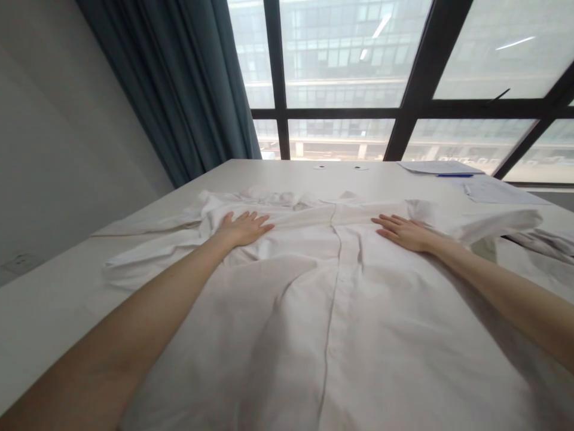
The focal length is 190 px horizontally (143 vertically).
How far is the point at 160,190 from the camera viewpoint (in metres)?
1.465

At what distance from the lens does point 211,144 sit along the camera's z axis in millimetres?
1283

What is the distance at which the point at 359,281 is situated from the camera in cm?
28.7

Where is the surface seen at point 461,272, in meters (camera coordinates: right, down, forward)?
(0.273, 0.119, 0.267)

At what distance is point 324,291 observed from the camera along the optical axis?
0.908 ft

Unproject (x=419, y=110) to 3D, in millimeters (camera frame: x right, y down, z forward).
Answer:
(801, -842, 1053)

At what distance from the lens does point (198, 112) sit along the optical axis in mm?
1132

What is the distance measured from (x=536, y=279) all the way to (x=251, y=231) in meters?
0.502

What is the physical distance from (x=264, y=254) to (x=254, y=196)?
1.064ft

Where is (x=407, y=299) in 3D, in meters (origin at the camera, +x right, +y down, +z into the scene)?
(0.177, 0.163, 0.257)

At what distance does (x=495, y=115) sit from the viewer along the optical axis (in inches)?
41.94

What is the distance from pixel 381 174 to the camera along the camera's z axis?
74.5 centimetres

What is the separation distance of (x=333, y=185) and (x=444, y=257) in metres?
0.435

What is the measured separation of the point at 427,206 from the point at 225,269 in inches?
19.35

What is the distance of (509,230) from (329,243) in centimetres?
33.7

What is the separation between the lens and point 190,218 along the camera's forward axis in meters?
0.496

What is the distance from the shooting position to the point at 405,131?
44.25 inches
